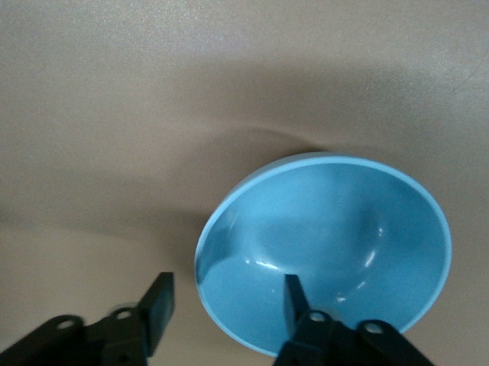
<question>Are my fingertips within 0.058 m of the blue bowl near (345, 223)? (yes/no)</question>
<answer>no</answer>
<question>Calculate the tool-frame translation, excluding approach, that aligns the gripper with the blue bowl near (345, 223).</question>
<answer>0.077 m right, 0.034 m up</answer>
